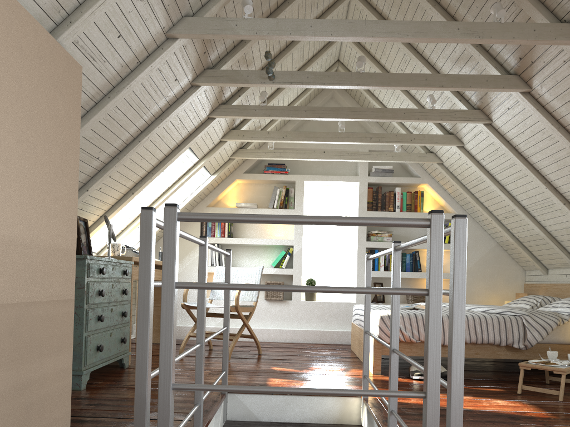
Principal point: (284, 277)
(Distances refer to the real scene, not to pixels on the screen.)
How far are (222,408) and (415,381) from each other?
136 centimetres

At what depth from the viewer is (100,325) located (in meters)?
2.98

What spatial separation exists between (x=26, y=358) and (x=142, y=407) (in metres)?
0.73

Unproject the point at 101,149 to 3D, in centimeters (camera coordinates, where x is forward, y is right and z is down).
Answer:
(292, -110, -76)

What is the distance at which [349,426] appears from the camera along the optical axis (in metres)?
2.84

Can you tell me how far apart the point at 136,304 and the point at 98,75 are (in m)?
3.39

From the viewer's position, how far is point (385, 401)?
2.15 metres

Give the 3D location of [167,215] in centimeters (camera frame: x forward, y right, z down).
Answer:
(119, -29, -15)

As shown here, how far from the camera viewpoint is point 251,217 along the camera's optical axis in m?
1.19

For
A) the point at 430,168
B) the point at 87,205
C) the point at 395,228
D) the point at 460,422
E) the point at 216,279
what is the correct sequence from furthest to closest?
the point at 395,228
the point at 430,168
the point at 216,279
the point at 87,205
the point at 460,422

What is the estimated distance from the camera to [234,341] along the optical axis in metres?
4.00

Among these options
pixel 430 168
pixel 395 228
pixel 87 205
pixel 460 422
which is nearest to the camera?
pixel 460 422

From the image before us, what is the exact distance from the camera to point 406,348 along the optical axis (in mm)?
3533

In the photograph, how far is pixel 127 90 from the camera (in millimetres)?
2544

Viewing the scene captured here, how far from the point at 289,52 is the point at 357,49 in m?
0.91

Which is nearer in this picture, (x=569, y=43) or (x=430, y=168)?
(x=569, y=43)

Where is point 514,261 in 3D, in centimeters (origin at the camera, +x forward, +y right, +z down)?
(532, 249, -17)

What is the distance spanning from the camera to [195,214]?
1.20 metres

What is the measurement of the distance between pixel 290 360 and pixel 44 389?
96.3 inches

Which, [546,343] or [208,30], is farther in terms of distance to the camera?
[546,343]

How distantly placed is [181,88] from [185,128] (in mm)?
528

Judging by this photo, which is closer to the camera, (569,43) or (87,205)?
(569,43)

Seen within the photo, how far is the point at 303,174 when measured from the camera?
18.3ft
